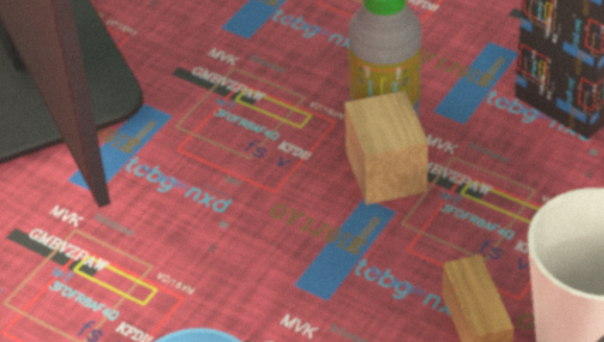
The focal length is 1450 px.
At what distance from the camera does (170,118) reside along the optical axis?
43.00 inches

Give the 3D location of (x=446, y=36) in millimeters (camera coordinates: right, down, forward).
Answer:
(115, -107, 1144)

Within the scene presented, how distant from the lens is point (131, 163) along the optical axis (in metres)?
1.061

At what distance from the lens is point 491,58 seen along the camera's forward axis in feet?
3.685

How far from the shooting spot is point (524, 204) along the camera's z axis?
1.016 m

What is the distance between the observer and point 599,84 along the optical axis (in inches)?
40.15

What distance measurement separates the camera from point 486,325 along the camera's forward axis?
90.2 cm

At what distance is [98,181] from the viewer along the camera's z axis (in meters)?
0.871

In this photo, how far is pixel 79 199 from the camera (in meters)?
1.038

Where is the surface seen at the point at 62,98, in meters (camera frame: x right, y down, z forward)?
(-0.141, -0.043, 0.864)

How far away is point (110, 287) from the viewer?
38.60 inches
